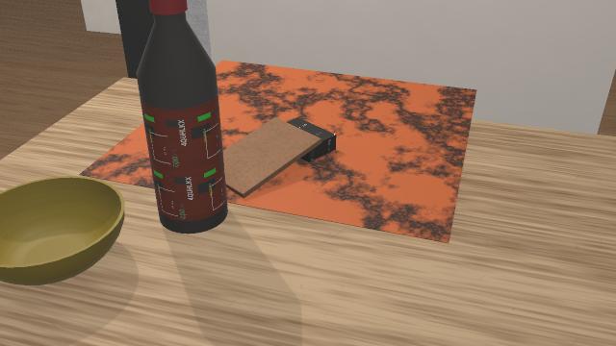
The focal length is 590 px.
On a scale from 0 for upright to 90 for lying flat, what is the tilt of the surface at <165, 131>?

approx. 0 deg

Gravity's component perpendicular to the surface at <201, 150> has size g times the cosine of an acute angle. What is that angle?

approx. 90 deg

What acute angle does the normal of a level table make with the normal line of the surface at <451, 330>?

approx. 0 deg

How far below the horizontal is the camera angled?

approx. 31 deg

